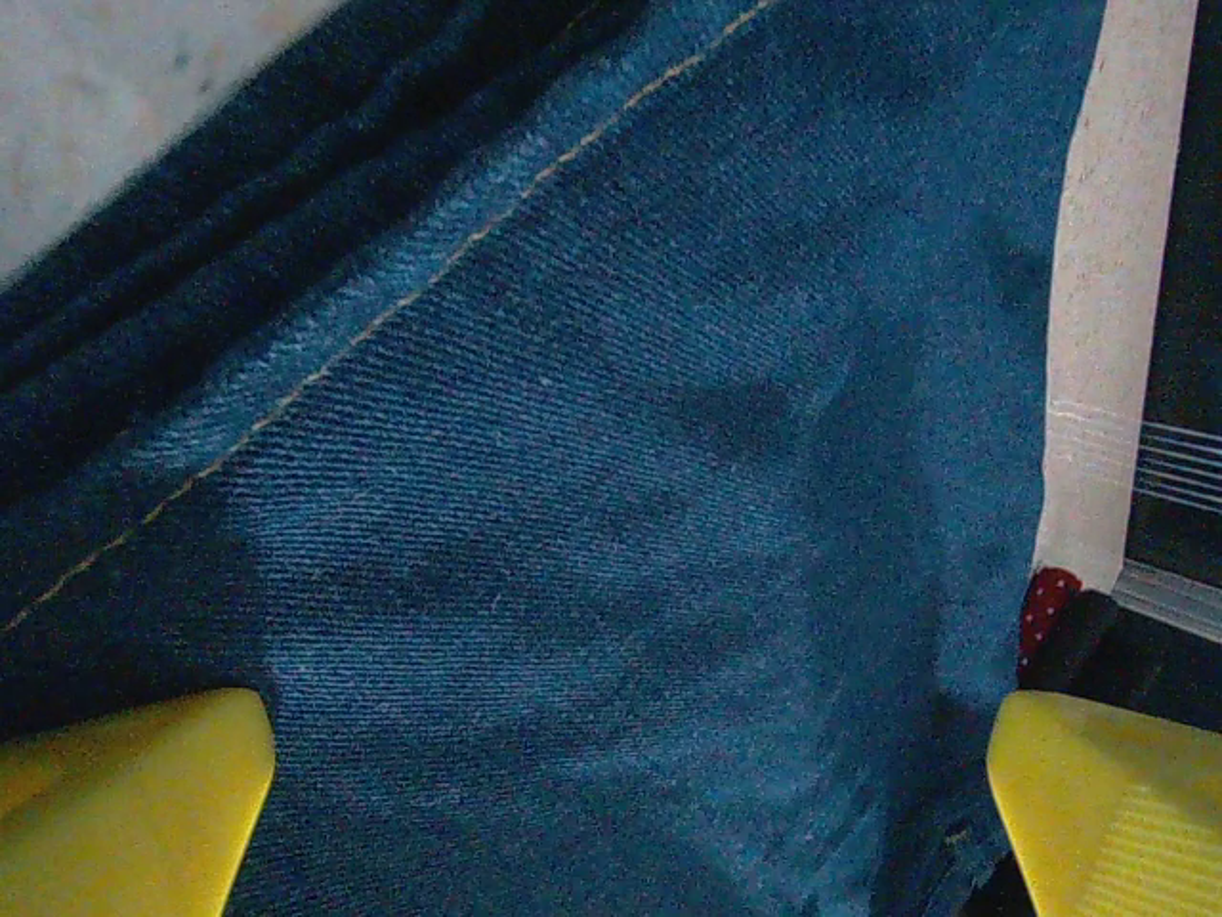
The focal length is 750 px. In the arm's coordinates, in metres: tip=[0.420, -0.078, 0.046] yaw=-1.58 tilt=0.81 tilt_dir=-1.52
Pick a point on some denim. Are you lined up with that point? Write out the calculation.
Denim: pixel (569, 434)
Where the gripper would land, going straight down: (479, 628)
Gap right in the image ≈ 0.020 m
Gap up in the image ≈ 0.026 m
Image right, in the arm's axes = (cos(yaw), sin(yaw)) = (cos(-1.58), sin(-1.58)) = (-0.009, -1.000)
Image up, in the arm's axes = (-sin(yaw), cos(yaw)) = (1.000, -0.009)
Move = gap right × image right + gap up × image up = 0.020 × (-0.009, -1.000) + 0.026 × (1.000, -0.009) = (0.026, -0.020) m
Goal = tip + move = (0.420, -0.078) + (0.026, -0.020) = (0.446, -0.098) m
Length of the move = √(0.026² + (-0.020)²) = 0.033 m
Lined up (within 0.02 m)? 0.033 ≥ 0.02, so no
